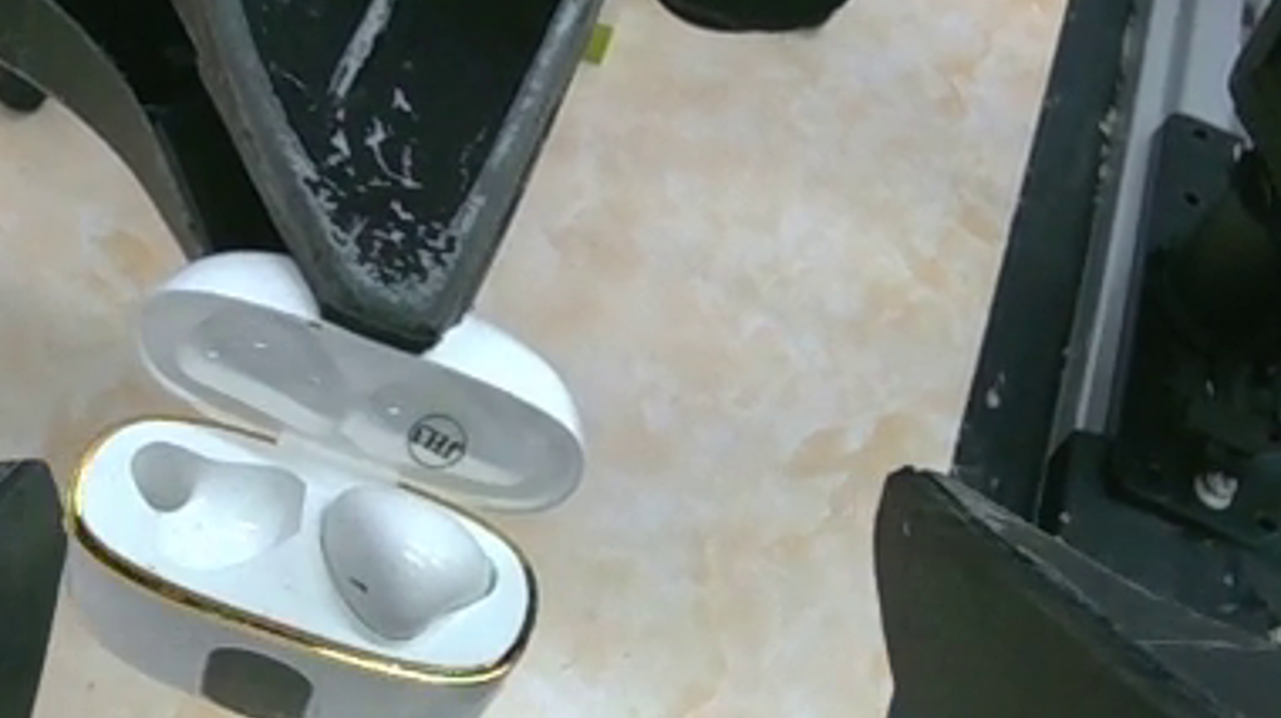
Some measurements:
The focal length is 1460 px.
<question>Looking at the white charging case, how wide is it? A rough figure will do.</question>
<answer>My estimate is 5 centimeters.</answer>
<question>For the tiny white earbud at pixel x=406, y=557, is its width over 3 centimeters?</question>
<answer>nope</answer>
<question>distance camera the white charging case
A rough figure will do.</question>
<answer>Roughly 16 centimeters.</answer>
